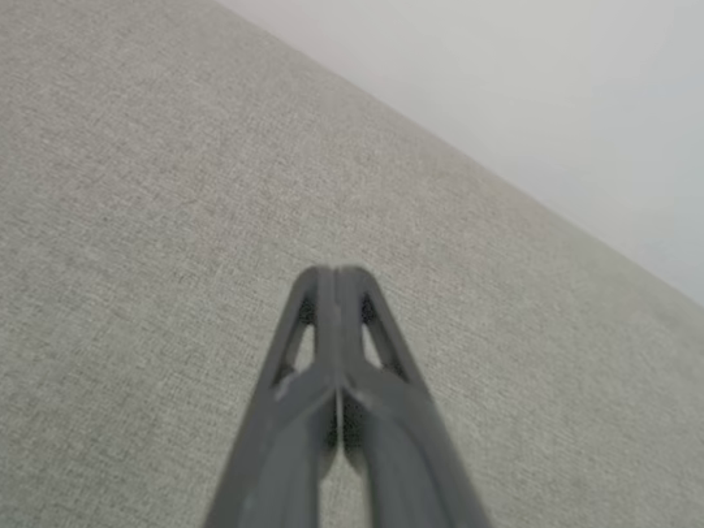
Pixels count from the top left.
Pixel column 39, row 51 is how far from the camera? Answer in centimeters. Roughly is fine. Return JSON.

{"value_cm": 29}

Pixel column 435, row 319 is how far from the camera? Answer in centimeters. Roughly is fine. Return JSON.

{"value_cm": 30}

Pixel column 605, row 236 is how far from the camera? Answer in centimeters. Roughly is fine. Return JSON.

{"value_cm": 72}

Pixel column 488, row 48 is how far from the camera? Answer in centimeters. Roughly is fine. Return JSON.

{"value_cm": 60}

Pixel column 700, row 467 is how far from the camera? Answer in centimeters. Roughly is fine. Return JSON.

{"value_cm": 33}

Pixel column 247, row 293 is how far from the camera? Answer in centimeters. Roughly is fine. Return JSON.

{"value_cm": 25}

